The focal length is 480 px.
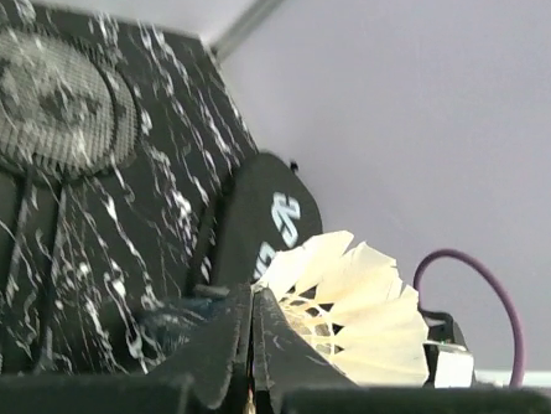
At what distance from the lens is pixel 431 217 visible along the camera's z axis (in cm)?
87.1

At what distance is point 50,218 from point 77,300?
0.338 ft

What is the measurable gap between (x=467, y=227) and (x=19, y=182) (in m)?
0.692

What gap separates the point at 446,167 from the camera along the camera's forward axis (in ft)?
2.772

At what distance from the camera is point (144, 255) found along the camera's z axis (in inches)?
24.66

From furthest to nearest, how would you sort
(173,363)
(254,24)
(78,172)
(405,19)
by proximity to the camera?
(254,24)
(405,19)
(78,172)
(173,363)

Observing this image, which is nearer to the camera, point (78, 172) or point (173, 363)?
point (173, 363)

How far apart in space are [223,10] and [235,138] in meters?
0.263

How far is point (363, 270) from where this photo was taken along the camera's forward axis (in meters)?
0.163

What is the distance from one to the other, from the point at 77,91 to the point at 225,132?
0.980 ft

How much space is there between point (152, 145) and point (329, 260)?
625mm

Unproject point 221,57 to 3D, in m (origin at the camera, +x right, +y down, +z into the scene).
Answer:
(-0.119, -0.324, 1.063)

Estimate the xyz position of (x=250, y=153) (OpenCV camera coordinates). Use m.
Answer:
(-0.048, -0.102, 0.929)

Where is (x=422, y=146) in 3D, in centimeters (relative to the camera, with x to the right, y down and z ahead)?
(25.8, -10.5, 86.3)

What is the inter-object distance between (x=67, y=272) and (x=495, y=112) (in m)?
0.680

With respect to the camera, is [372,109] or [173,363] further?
[372,109]

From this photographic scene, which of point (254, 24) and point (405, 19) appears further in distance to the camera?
point (254, 24)

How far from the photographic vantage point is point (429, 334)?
0.383 m

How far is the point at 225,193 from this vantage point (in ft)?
2.626

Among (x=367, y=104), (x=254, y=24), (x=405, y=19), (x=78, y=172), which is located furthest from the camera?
(x=254, y=24)

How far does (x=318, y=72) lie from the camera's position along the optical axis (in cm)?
95.1

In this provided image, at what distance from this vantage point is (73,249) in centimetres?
55.7

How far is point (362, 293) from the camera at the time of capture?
0.520 ft
